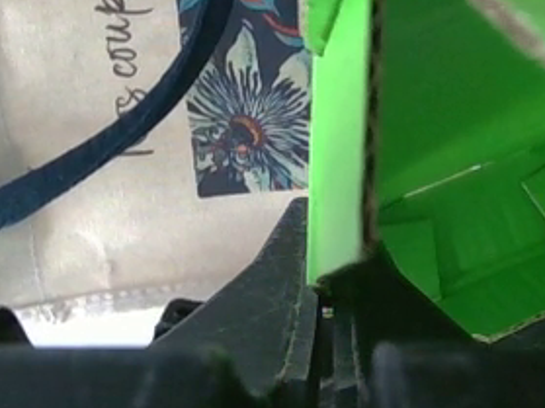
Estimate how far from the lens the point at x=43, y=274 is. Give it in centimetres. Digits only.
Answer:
37.5
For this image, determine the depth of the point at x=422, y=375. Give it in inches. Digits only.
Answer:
1.4
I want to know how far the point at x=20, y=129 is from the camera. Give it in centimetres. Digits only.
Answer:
33.6
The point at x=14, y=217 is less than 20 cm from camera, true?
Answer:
no
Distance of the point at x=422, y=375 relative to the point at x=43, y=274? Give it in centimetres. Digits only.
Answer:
35.9
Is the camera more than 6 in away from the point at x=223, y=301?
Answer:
no
